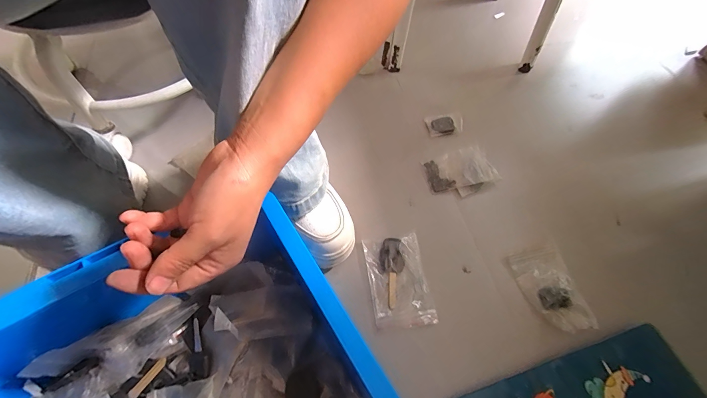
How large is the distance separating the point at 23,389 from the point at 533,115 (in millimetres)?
836

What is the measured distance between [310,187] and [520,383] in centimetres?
32.1

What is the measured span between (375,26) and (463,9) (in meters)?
0.772

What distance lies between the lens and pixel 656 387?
337 millimetres

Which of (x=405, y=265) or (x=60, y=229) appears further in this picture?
(x=405, y=265)

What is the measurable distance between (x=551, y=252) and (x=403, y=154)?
0.873 ft

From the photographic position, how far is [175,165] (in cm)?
49.6

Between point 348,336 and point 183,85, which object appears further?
point 183,85

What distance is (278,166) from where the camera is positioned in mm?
216

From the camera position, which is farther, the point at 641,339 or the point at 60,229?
the point at 641,339

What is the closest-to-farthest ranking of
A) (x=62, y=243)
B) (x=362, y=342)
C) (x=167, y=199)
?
(x=362, y=342) → (x=62, y=243) → (x=167, y=199)

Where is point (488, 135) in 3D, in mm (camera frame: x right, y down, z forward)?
(292, -138, 663)

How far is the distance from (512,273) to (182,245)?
1.325 ft

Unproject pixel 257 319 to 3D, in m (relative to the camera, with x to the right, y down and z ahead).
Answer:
(-0.100, 0.126, 0.322)

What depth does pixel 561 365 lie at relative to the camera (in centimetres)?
35.1

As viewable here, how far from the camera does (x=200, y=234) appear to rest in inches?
7.55

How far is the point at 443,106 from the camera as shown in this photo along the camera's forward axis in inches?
22.36

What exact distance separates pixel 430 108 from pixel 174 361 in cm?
53.6

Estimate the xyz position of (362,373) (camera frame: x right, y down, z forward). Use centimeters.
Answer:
(0.6, 13.2, 23.1)

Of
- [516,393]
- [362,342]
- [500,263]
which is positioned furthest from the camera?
[500,263]

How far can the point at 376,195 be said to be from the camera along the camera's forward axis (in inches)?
18.91

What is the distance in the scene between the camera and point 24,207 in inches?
8.94

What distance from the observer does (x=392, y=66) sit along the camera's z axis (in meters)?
0.620
